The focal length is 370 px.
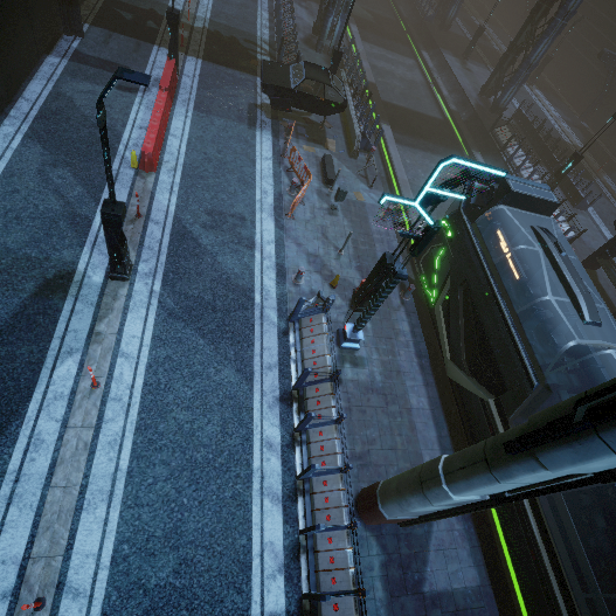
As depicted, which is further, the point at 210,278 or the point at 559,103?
the point at 559,103

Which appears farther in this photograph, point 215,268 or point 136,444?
point 215,268

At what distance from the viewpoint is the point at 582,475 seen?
5399 millimetres

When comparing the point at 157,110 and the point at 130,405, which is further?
the point at 157,110

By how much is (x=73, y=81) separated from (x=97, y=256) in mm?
9208

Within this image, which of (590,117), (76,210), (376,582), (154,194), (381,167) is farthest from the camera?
(590,117)

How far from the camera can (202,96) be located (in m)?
17.8

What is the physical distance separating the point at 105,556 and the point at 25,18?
1800 centimetres

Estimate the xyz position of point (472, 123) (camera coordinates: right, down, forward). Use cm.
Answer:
(1198, -1334, 2767)

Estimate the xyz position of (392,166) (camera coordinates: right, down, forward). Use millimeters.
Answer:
(4546, -7565, 20466)

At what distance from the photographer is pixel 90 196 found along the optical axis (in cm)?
1235

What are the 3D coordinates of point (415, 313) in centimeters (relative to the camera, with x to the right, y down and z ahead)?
(400, 24, 1384)

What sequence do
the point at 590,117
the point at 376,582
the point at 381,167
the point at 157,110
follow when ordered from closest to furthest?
the point at 376,582, the point at 157,110, the point at 381,167, the point at 590,117

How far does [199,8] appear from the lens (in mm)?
23056

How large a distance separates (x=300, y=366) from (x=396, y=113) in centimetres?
2209

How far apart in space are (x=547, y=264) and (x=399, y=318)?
4.83m

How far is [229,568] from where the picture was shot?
7.69 m

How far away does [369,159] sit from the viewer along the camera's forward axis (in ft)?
62.9

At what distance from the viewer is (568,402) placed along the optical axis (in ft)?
14.9

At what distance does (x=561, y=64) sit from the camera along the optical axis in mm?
39035

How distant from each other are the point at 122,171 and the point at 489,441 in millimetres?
13922

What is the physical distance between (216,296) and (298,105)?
10707mm

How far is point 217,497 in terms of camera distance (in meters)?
8.41
